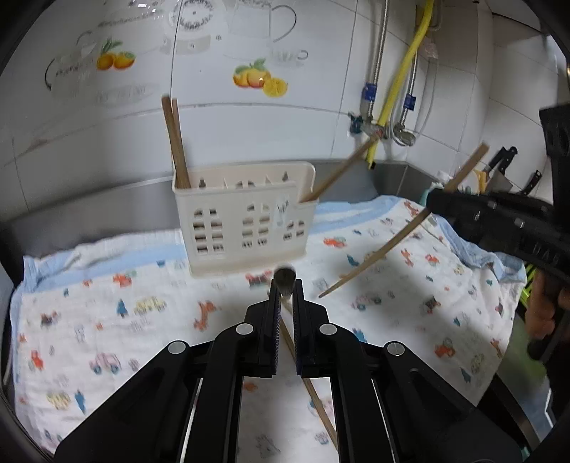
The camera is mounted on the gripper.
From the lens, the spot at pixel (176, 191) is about 22 cm away.
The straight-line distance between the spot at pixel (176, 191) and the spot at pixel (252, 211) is 9 cm.
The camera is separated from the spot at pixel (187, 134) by 30 cm.
